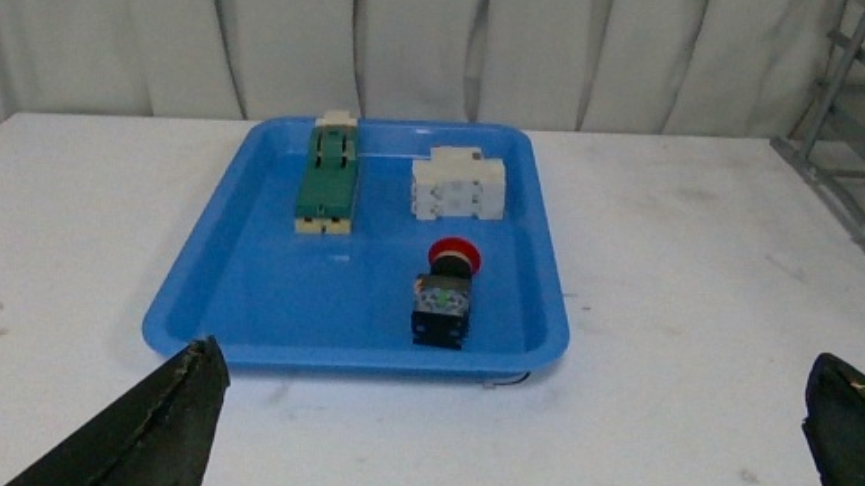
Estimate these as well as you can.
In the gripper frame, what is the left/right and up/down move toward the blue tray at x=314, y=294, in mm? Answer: left 98 millimetres / down 251 millimetres
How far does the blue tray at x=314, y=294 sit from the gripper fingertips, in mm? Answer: 430 millimetres
